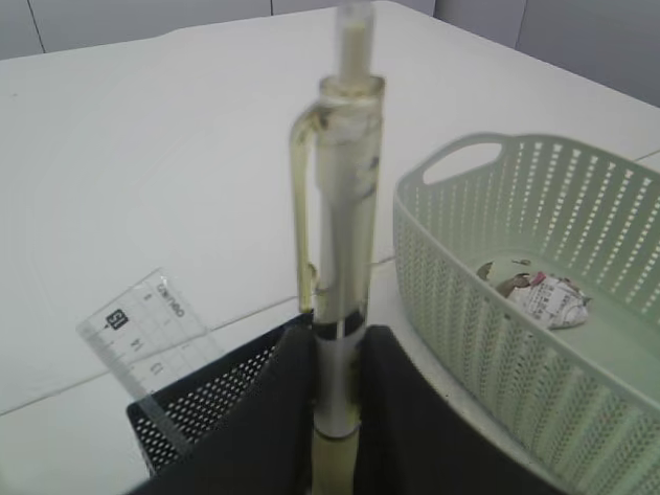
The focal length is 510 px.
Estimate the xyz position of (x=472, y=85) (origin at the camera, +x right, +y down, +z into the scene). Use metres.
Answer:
(0.175, -0.199, 0.629)

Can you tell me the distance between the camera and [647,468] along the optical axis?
20.3cm

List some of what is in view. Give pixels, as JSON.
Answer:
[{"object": "clear ruler", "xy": [152, 330]}, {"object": "clear yellowish pen", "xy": [339, 204]}]

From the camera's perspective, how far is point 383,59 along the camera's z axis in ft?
2.276

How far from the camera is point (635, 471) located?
0.209m

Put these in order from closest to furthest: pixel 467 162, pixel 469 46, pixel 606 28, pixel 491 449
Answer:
pixel 491 449, pixel 467 162, pixel 469 46, pixel 606 28

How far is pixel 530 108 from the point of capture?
579 mm

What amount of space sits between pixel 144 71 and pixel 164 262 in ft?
1.232

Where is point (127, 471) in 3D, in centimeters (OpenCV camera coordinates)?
(-9.7, 10.7, 25.1)

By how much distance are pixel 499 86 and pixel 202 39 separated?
421mm

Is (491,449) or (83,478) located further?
(83,478)

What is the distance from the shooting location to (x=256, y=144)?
505 millimetres

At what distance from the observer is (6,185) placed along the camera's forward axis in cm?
44.1

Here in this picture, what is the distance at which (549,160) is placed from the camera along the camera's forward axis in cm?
34.4

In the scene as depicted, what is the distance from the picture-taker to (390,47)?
0.727 meters

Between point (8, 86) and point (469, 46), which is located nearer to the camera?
point (8, 86)

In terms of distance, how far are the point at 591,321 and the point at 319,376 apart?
0.277 meters
